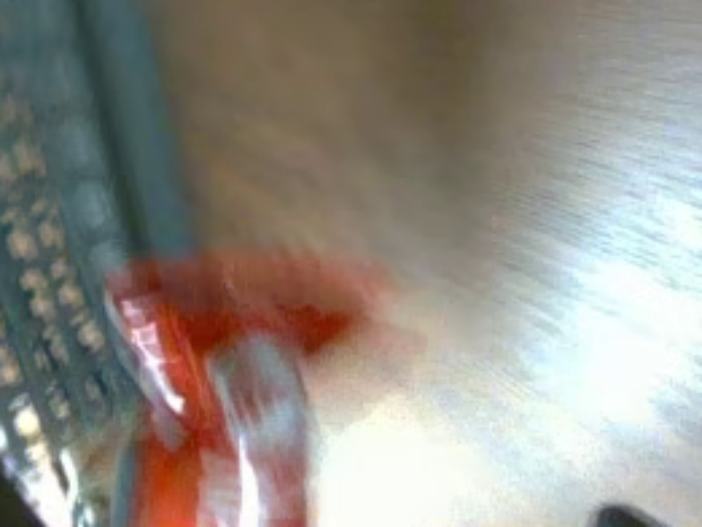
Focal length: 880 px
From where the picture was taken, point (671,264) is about 18.8 centimeters away.
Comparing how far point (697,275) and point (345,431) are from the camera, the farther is point (345,431).
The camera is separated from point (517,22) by 20.2 centimeters.
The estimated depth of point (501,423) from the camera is 26.9 centimeters.
